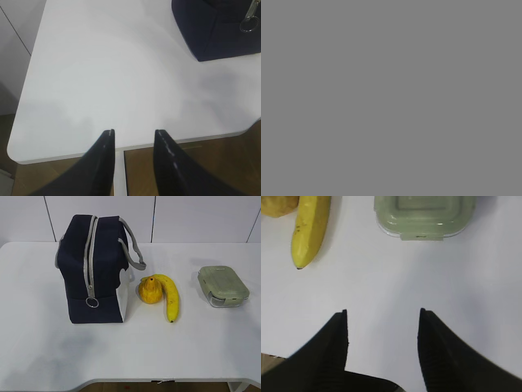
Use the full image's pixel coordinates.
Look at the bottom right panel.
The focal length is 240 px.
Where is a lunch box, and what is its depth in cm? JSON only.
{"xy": [425, 199], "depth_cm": 24.6}
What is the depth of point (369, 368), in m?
0.320
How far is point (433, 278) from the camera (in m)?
0.301
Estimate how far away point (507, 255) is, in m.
0.281
